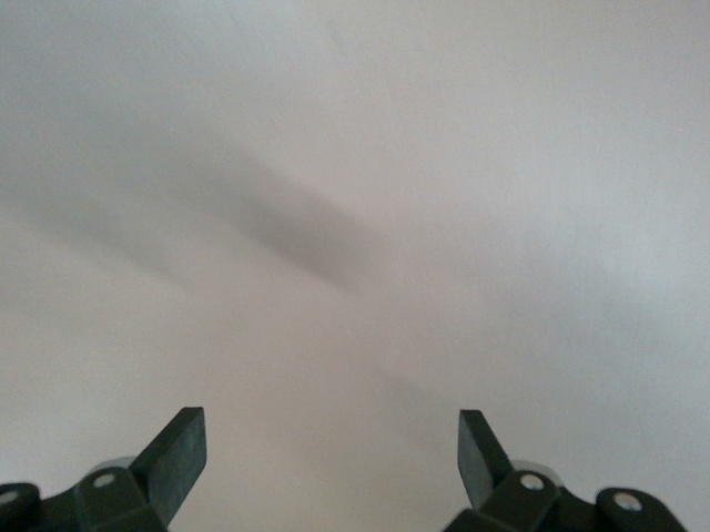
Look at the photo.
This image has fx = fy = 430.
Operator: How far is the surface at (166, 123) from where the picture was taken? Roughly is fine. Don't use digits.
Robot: Twenty-three centimetres.
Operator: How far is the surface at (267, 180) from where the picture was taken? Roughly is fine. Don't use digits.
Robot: Twenty-four centimetres.
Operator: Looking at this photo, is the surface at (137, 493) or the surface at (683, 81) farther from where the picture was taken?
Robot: The surface at (683, 81).
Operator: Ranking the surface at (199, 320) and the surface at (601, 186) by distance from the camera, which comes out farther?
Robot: The surface at (199, 320).
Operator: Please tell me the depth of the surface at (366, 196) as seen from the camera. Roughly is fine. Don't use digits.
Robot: Twenty-four centimetres.
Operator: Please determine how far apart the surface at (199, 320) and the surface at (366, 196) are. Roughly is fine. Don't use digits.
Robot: Thirteen centimetres.
